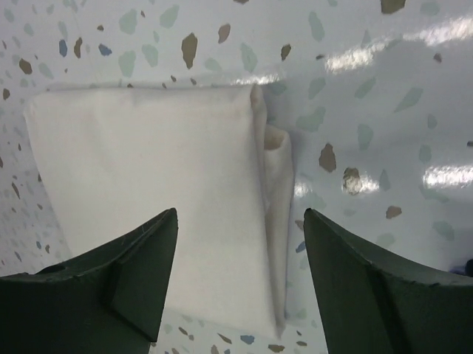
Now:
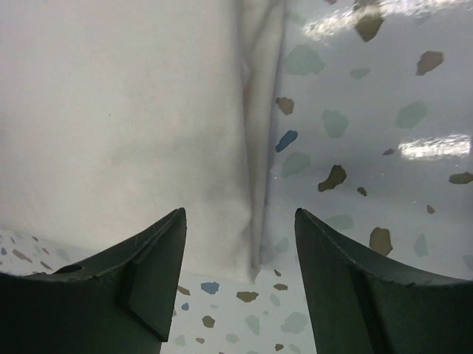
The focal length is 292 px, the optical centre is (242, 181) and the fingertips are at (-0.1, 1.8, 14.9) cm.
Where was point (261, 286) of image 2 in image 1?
[286, 342]
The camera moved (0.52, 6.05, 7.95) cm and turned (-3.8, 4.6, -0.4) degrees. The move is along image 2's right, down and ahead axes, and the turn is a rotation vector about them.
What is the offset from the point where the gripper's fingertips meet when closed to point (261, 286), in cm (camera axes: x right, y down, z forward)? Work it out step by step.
Same point in image 1: (286, 342)
Lens distortion: small
With the camera's turn undone = (286, 342) rotated by (3.8, -4.6, 0.4) degrees = (260, 317)
Shift in y = 317 - 286 = 31 px
Pixels from centre = 317 - 181 = 136 px
Depth = (focal length * move down - pixels from centre * move ahead) / shift = (292 * 6.05 - 136 * 7.95) / 31 = (1766.6 - 1081.2) / 31 = 685.4 / 31 = 22.1 cm
Right of the camera = (x - centre x) * depth / focal length = (261 - 242) * 22.1 / 292 = 1.4 cm
Down from the camera = (y - centre y) * depth / focal length = (286 - 181) * 22.1 / 292 = 7.9 cm
From the fingertips = (right, down, depth) - fingertips = (1.4, 7.9, 22.1) - (-0.1, 1.8, 14.9) = (1.5, 6.1, 7.2) cm
Between the fingers? no
